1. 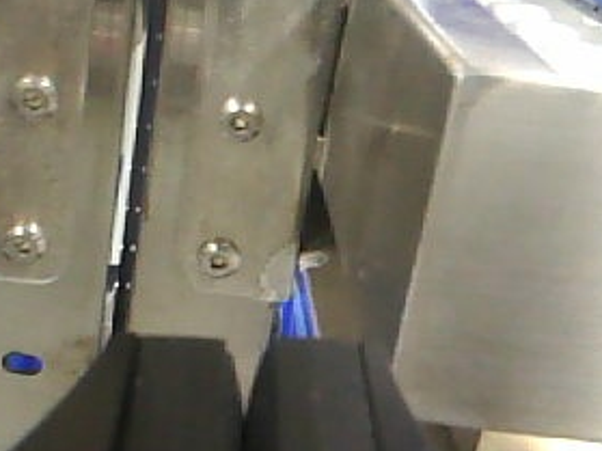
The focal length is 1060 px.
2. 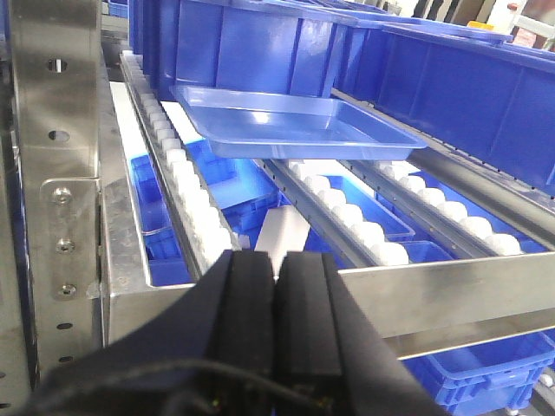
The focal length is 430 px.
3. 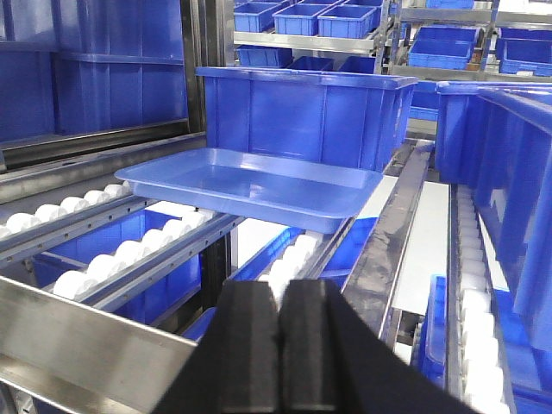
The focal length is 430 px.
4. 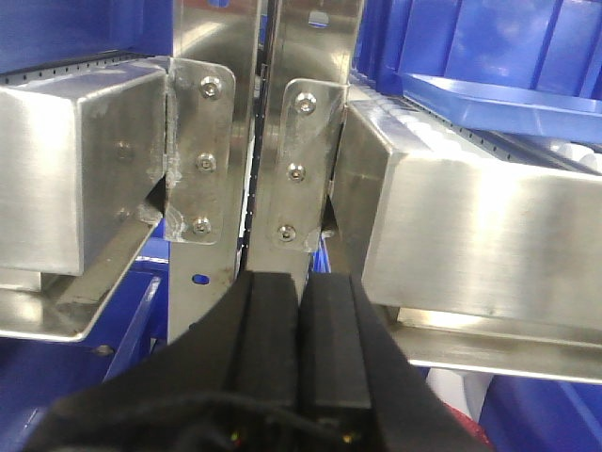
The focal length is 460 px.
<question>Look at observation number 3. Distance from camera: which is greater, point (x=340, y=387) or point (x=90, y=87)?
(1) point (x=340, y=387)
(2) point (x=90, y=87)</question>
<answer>2</answer>
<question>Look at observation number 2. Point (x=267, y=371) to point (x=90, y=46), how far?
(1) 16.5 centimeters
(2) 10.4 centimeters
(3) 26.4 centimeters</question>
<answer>3</answer>
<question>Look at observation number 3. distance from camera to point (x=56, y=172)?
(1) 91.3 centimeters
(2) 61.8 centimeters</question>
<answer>2</answer>
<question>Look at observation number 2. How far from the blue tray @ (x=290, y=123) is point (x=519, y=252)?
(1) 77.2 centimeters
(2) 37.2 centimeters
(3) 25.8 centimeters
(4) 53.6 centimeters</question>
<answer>2</answer>
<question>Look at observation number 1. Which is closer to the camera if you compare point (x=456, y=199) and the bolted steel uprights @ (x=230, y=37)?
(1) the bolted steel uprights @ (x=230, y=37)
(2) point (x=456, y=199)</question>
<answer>2</answer>
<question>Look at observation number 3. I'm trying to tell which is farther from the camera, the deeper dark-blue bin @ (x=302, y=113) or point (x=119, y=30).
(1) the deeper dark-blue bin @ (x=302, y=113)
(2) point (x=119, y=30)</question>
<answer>2</answer>
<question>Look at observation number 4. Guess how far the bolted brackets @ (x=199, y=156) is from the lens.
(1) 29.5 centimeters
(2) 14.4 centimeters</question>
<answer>1</answer>
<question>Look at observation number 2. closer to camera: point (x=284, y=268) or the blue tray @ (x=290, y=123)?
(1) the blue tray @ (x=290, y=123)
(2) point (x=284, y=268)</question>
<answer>2</answer>
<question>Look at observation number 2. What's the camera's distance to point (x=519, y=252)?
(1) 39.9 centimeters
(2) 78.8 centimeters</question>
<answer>1</answer>
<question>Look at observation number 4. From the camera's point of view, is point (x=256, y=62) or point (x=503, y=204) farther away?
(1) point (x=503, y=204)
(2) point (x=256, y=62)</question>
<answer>2</answer>
